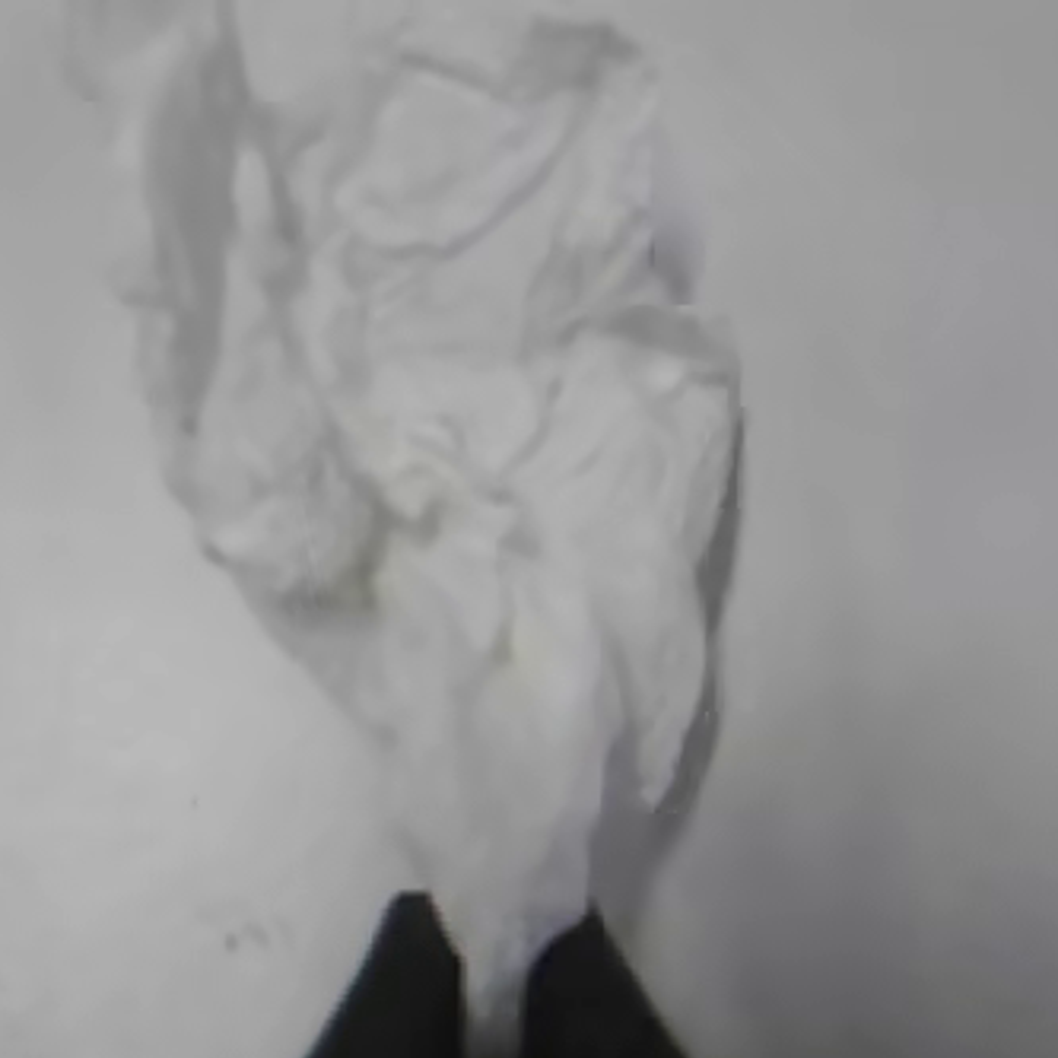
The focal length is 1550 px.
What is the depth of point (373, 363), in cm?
13.1
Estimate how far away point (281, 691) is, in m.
0.139
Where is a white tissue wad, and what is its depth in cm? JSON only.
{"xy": [443, 389], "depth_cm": 13.1}
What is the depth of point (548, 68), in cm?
13.2
